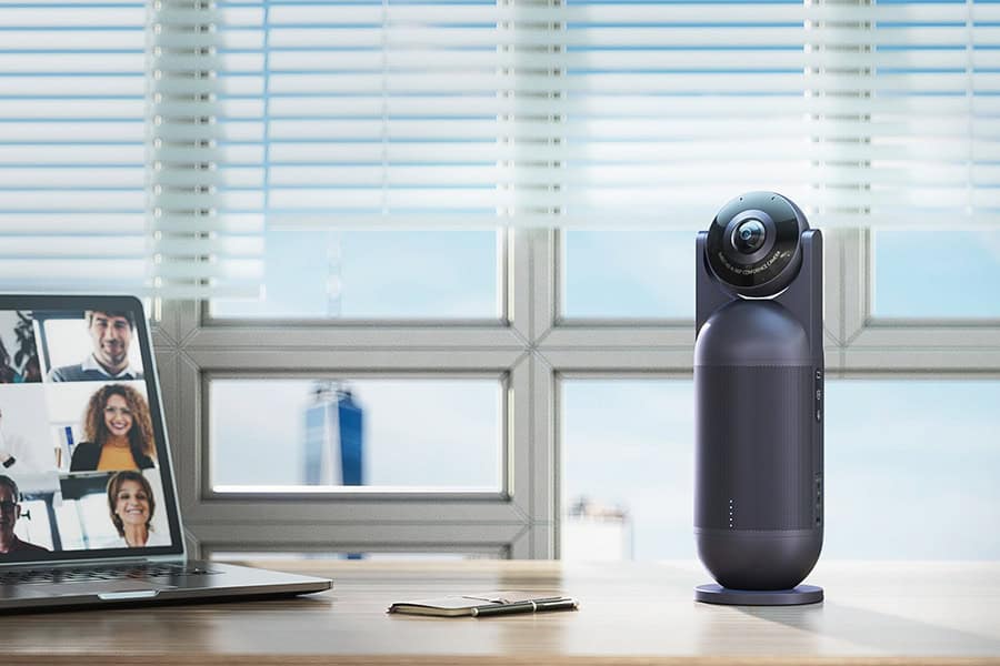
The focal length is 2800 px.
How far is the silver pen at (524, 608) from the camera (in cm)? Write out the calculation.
Edges: (470, 610), (577, 602)
Real span parallel to the image plane ~ 7.0 cm
Span in pixels = sqrt((577 - 470)**2 + (610 - 602)**2) = 107 px
Depth = focal length * real span / span in pixels = 2800 * 7.0 / 107 = 183.2 cm
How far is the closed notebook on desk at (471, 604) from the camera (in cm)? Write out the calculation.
Edges: (387, 613), (576, 599)
Real span parallel to the image plane ~ 12.3 cm
Span in pixels = sqrt((576 - 387)**2 + (613 - 599)**2) = 190 px
Depth = focal length * real span / span in pixels = 2800 * 12.3 / 190 = 181.3 cm
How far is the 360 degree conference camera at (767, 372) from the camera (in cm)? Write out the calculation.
Edges: (759, 191), (759, 604)
Real span parallel to the image plane ~ 27.8 cm
Span in pixels = 604 - 191 = 413 px
Depth = focal length * real span / span in pixels = 2800 * 27.8 / 413 = 188.5 cm
